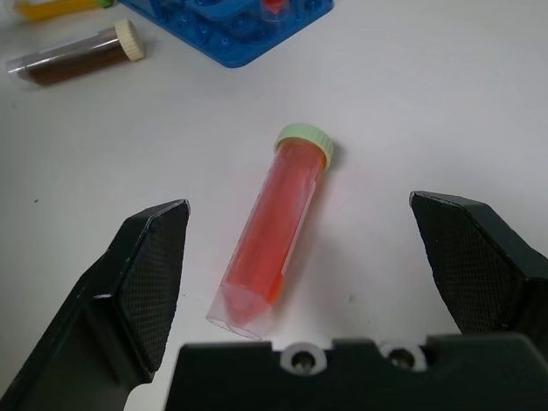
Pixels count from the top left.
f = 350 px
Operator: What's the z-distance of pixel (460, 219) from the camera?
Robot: 7.8 centimetres
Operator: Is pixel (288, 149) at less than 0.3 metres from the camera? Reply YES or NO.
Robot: YES
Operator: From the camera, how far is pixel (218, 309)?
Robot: 15.8 centimetres
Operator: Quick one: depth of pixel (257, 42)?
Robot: 28.7 centimetres
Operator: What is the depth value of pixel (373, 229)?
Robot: 18.0 centimetres
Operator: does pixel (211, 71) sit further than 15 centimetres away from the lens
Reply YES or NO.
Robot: YES
